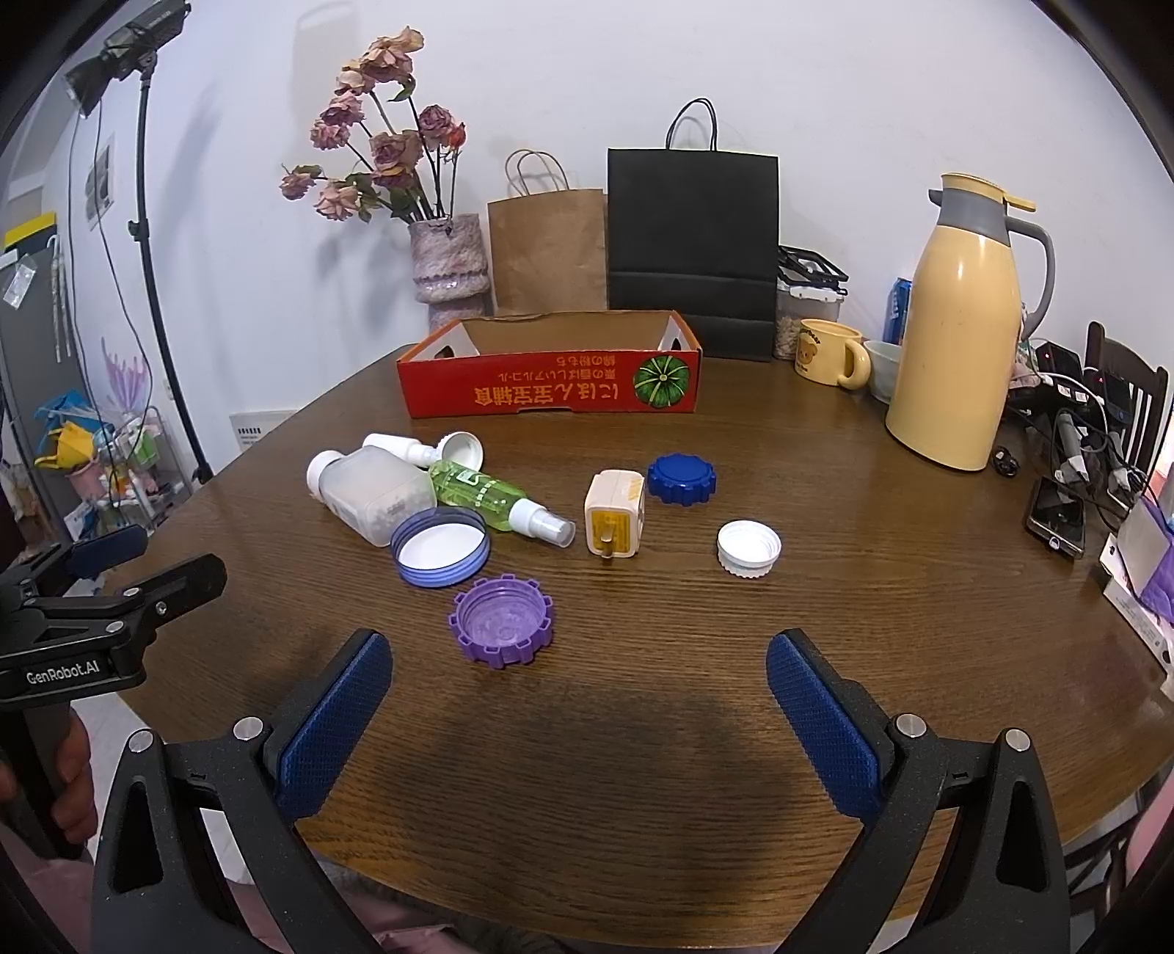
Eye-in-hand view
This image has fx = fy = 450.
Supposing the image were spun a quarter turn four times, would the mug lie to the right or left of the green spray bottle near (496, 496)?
Right

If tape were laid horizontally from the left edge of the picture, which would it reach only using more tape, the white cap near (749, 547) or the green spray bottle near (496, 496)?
The white cap

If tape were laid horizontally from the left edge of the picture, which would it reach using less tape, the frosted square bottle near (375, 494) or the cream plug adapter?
The frosted square bottle

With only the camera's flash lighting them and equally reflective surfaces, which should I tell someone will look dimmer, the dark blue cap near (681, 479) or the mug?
The mug

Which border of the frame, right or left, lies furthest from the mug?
Left

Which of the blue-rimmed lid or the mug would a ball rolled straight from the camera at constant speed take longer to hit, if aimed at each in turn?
The mug

